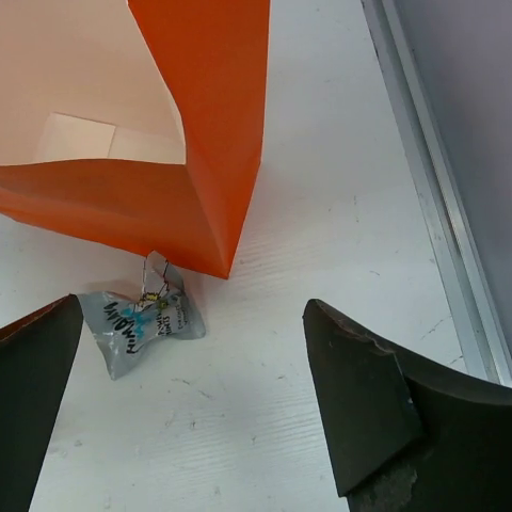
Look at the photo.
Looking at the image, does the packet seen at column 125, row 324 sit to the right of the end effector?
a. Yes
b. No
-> b. No
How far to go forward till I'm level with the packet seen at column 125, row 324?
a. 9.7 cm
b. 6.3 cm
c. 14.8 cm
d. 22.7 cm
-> a. 9.7 cm
